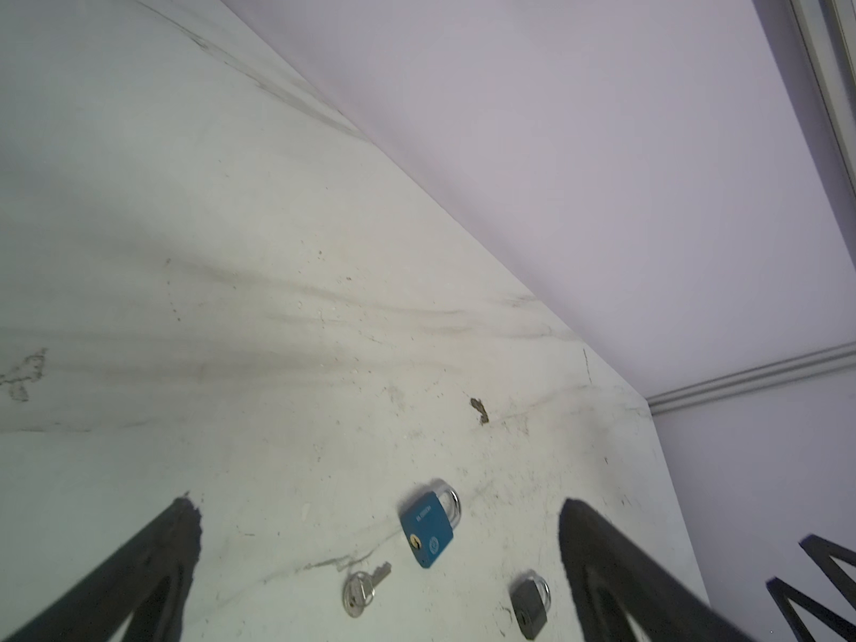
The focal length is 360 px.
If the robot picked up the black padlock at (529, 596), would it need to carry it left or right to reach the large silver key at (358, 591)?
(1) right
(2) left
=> (2)
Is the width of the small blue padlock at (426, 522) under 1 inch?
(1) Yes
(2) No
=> (2)
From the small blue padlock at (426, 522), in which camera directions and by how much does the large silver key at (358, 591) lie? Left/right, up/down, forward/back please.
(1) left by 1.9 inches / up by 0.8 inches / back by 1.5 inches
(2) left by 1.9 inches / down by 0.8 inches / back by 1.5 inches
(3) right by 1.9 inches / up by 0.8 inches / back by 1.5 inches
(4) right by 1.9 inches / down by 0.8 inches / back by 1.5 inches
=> (2)
